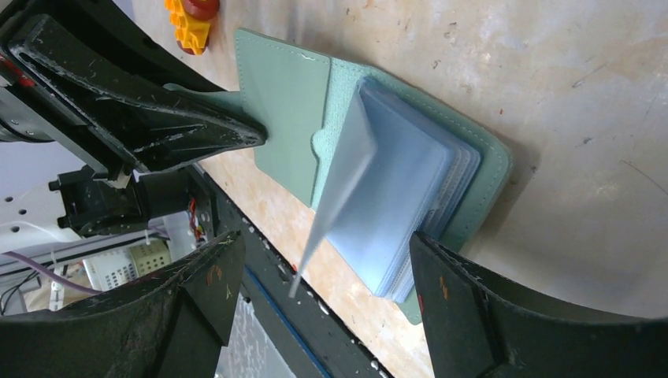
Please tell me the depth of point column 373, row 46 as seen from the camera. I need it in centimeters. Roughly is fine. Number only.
16
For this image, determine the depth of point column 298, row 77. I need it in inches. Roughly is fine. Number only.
7
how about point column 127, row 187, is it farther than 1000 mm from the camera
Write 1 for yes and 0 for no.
0
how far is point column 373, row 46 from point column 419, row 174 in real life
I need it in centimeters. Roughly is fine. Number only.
7
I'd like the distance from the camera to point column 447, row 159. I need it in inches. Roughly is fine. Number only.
5
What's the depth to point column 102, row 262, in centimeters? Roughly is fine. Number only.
79
